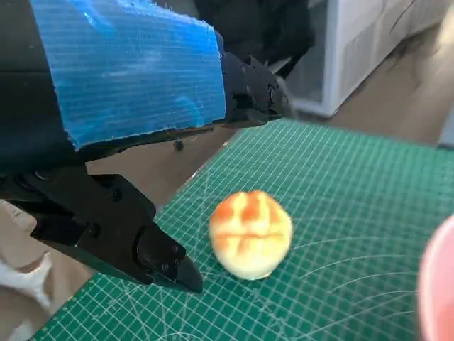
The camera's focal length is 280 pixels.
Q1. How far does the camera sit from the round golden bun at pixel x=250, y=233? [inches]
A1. I'd estimate 9.2 in.

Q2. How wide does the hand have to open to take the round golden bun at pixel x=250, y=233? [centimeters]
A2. Probably around 7.6 cm.

